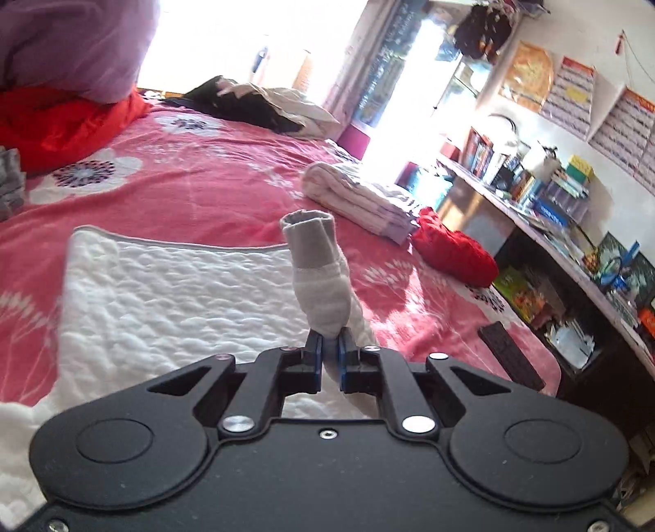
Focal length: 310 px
[INFO] the surface at (x=212, y=245) camera range: 37.3cm
[INFO] the pink blanket near (x=213, y=192) z-depth: 47.6cm
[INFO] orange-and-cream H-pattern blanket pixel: no orange-and-cream H-pattern blanket in view
[INFO] white quilted garment position in the image: (x=163, y=295)
[INFO] the surface at (x=459, y=109) distance from viewpoint: 167.3cm
